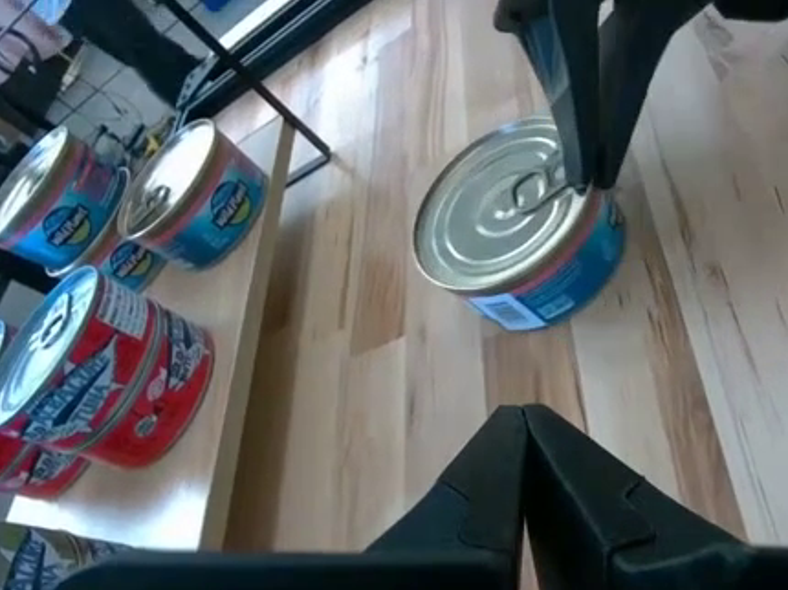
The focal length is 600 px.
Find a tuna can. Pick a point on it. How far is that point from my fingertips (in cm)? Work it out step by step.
Where the fingertips would meet: at (528, 435), depth ≈ 11.0 cm
Tuna can: at (515, 237), depth ≈ 23.3 cm
Forward = object depth − fingertip depth = 23.3 − 11.0 = 12.3 cm
Right of the fingertips ≈ 0.7 cm
Down from the fingertips ≈ -5.6 cm
Straight-line distance = √(forward² + right² + down²) = √(12.3² + 0.7² + (-5.6)²) = 13.5 cm
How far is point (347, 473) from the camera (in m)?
0.283
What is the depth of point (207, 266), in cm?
35.5
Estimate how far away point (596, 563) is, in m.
0.064
